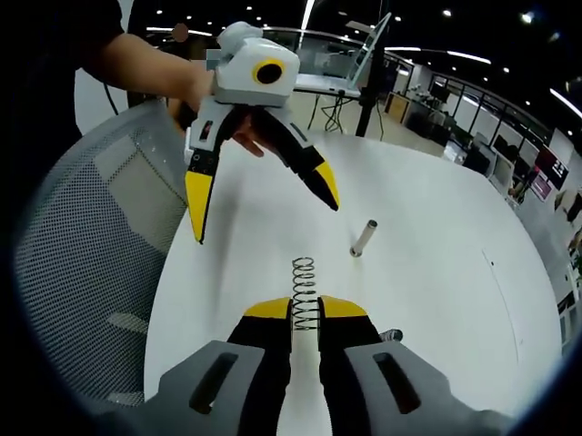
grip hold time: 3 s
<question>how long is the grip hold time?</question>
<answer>The grip hold time is 3 s.</answer>
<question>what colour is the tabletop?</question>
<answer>white</answer>
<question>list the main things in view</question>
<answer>two grippers, spring, metal cylinders, table, mesh chair</answer>
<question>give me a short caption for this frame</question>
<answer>Gripper holding a coil spring upright</answer>
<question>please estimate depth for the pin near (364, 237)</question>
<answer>about 21.6 centimeters</answer>
